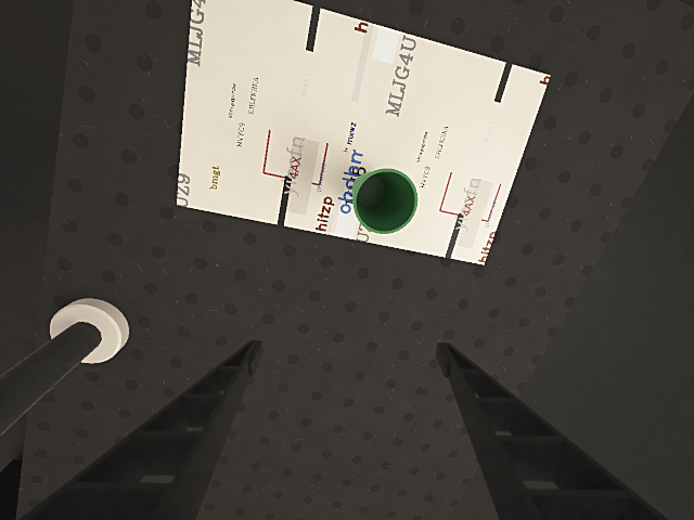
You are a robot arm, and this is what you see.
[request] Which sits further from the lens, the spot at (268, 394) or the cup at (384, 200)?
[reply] The spot at (268, 394).
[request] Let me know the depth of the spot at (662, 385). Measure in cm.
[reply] 155.3 centimeters.
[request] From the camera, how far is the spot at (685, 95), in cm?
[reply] 45.1 centimeters.
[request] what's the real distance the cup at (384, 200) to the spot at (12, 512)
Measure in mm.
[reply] 1767 millimeters.
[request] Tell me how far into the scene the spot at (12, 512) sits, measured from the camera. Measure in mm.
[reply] 1214 millimeters.
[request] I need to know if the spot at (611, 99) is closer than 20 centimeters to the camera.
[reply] Nope.
